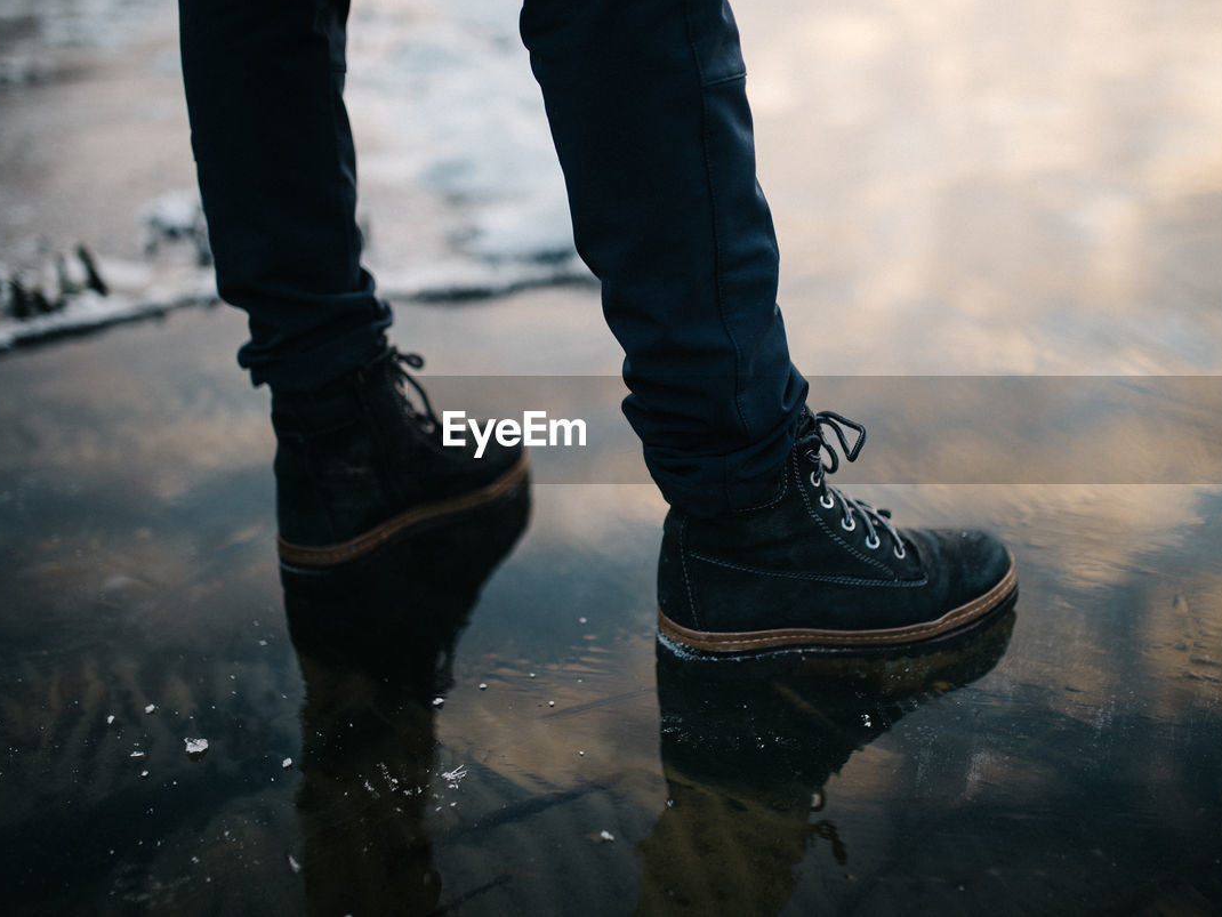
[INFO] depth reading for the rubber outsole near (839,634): 87.1 cm.
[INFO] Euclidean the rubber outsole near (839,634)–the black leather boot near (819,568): 5.7 cm.
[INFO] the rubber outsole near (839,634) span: 28.3 cm.
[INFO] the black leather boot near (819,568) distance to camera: 86.5 cm.
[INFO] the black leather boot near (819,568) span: 28.2 cm.
